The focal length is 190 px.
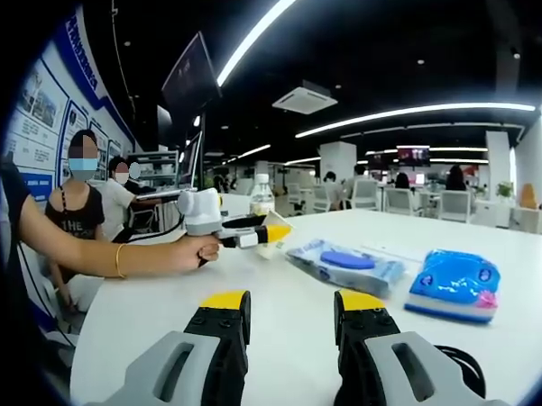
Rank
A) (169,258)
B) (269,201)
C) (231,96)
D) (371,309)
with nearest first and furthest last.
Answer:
(371,309)
(169,258)
(269,201)
(231,96)

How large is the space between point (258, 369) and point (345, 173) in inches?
196.94

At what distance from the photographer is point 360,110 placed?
11.773 feet

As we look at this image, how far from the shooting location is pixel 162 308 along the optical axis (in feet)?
0.682

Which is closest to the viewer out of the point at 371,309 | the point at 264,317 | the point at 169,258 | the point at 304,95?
the point at 371,309

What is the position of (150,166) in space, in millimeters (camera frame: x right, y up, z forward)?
(-3127, 958, 4183)

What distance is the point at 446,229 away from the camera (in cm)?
52.2

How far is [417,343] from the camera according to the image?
0.039 m

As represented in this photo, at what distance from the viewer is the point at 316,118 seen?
4.291 meters

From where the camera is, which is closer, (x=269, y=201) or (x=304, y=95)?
(x=269, y=201)

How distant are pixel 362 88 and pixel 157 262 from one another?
12.460ft

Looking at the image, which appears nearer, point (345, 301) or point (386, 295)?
point (345, 301)

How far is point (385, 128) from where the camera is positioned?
4.226m

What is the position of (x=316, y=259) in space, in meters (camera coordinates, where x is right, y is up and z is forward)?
(0.084, -0.105, 0.338)

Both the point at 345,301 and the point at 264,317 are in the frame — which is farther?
the point at 264,317

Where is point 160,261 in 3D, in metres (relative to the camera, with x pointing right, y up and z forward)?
(-0.195, -0.100, 0.287)

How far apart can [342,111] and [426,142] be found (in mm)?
2525

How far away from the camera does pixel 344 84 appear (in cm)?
273.8

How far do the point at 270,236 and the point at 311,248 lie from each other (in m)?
0.109

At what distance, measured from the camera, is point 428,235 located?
1.582ft

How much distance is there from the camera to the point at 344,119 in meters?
4.024

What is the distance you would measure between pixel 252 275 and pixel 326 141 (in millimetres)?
5265

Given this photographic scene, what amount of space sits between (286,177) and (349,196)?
2.499 metres
